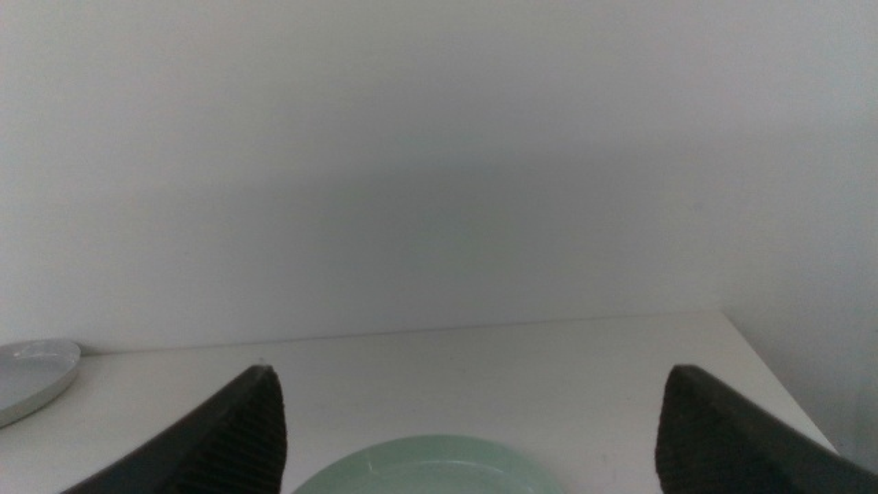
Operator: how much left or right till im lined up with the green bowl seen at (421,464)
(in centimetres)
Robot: From here, 1.7 centimetres to the left.
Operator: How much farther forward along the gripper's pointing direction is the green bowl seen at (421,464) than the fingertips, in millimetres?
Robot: 262 millimetres more.
